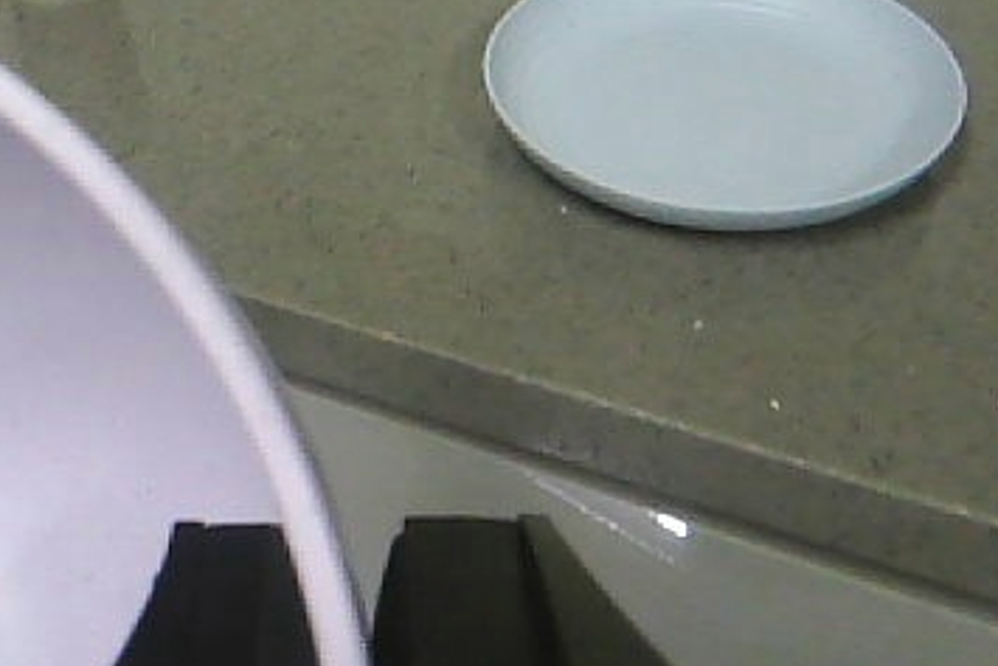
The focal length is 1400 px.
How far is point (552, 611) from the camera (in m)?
0.10
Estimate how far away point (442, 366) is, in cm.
57.6
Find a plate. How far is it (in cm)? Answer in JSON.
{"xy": [701, 88], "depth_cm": 69.8}
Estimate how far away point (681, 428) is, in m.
0.53
